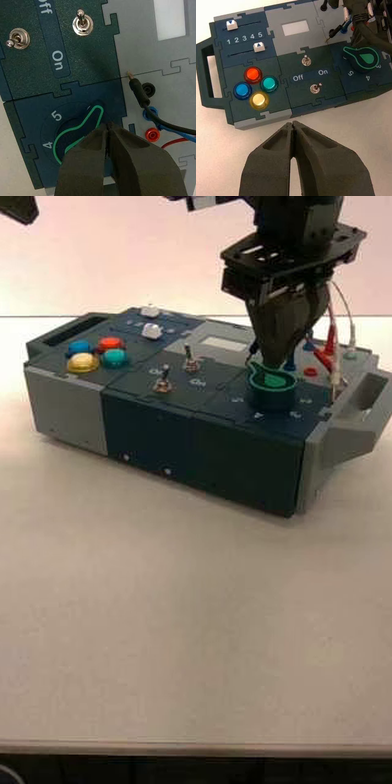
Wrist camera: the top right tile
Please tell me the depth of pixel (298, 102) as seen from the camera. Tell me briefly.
It's about 0.309 m away.
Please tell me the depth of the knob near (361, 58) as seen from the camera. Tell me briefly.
It's about 0.317 m away.
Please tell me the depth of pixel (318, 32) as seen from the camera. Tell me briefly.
It's about 0.343 m away.
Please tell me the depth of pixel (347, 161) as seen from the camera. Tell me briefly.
It's about 0.078 m away.
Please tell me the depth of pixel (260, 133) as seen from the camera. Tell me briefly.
It's about 0.374 m away.
